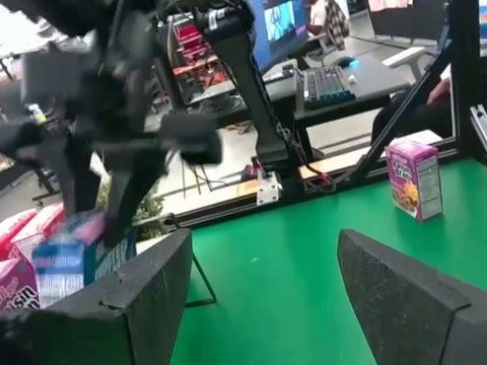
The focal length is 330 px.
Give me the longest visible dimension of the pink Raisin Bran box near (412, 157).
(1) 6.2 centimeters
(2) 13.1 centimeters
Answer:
(2)
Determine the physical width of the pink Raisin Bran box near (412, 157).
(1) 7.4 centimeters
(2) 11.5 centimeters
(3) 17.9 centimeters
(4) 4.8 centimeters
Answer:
(1)
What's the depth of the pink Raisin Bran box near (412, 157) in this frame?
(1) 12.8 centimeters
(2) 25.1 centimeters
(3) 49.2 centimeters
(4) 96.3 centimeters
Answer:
(3)
